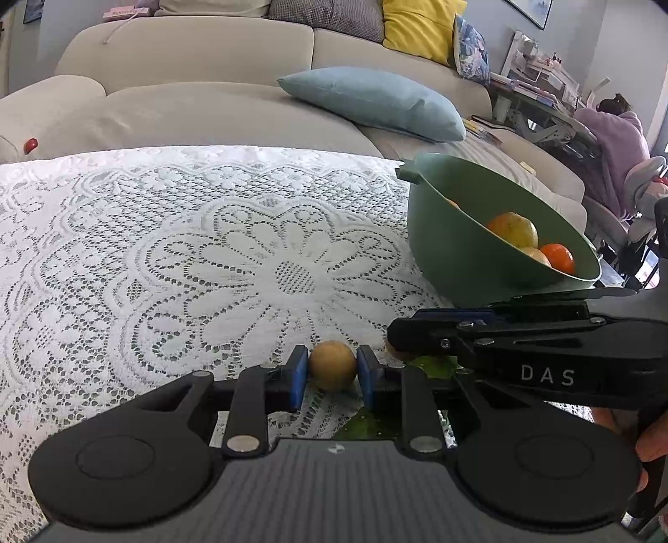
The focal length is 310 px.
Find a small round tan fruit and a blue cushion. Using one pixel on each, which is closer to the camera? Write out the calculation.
Small round tan fruit: pixel (333, 362), depth ≈ 14.2 cm
Blue cushion: pixel (372, 102), depth ≈ 62.4 cm
Compare the depths: 14.2 < 62.4
Closer to the camera: small round tan fruit
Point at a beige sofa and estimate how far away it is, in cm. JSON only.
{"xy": [188, 96], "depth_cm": 54.8}
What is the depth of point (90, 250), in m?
0.19
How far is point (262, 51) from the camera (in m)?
0.87
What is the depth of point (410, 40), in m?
1.02
